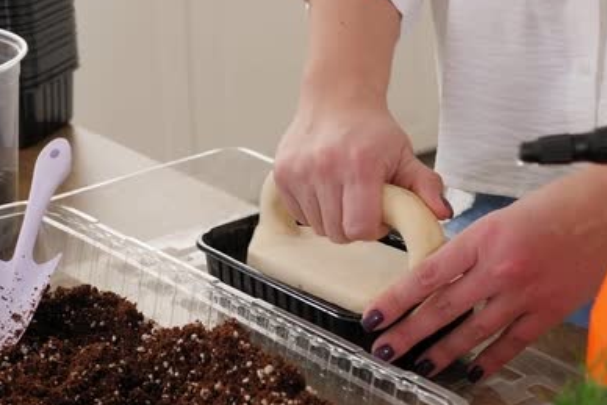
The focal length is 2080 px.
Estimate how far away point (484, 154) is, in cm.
177.4
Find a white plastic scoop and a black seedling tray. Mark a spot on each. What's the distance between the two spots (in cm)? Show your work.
White plastic scoop: at (17, 275), depth: about 154.5 cm
Black seedling tray: at (285, 294), depth: about 149.2 cm
Difference in the image plane: about 20.0 cm
Depth difference = 154.5 - 149.2 = 5.3 cm
Straight-line distance = sqrt(difference in the image plane^2 + depth difference^2) = sqrt(20.0^2 + 5.3^2) = 20.7 cm
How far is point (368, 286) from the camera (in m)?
1.47
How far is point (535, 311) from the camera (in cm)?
143.8
